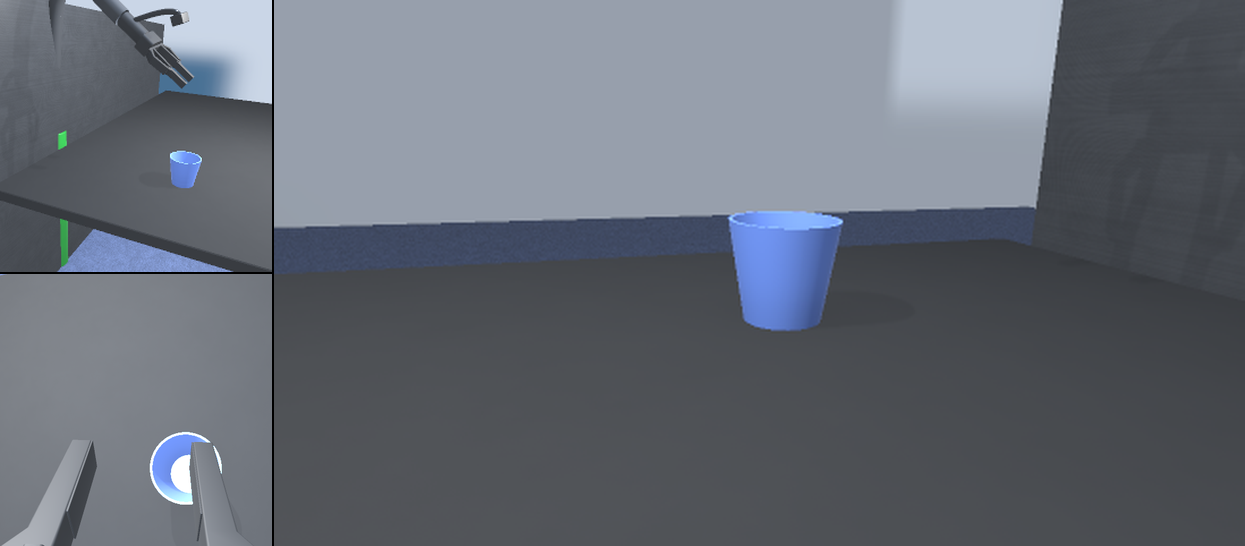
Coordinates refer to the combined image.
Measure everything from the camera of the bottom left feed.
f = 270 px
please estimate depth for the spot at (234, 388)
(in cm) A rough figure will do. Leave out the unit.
43
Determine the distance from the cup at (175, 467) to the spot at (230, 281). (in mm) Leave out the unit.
358
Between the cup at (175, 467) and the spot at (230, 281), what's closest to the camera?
cup at (175, 467)
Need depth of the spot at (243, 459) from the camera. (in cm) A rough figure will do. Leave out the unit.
39
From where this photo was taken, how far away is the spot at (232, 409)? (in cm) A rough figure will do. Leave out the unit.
42
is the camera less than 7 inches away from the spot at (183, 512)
No
